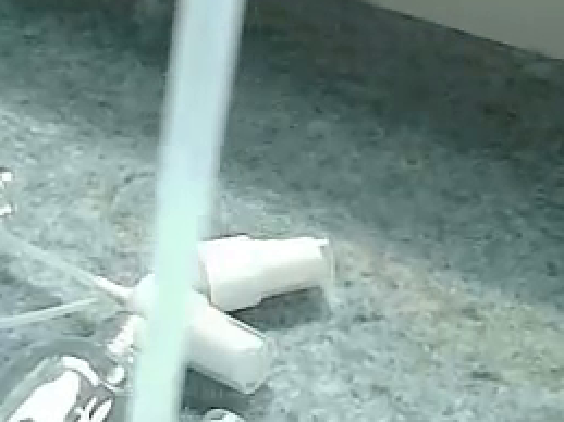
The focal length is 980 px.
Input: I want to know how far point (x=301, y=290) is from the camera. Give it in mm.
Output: 317 mm.
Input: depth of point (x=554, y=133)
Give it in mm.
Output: 406 mm.
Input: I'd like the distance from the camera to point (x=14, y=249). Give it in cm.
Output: 32.0 cm.
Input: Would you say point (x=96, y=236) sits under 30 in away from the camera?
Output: Yes.
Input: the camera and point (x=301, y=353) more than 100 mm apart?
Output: Yes.
